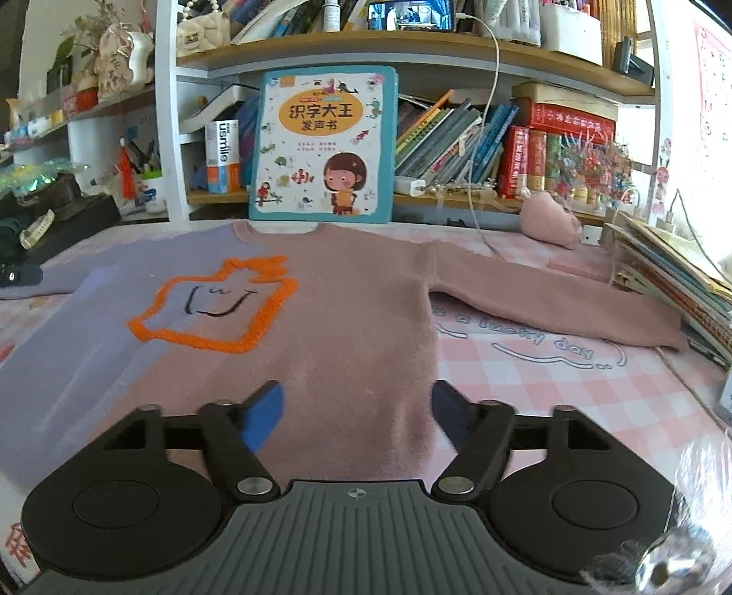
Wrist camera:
- Looking at this photo, would you say the box @ <223, 156> is nearer to the camera than the pink checked tablecloth @ <572, 385>?
- no
- Please determine how far apart the pink checked tablecloth @ <572, 385> and the box @ <223, 156> are. Give it in cm.
- 62.9 centimeters
- distance camera pixel <395, 354>
Give it in cm.
- 23.2 centimeters
- From where this photo was taken, how far away is pixel <299, 474> in cm?
- 15.2 centimeters
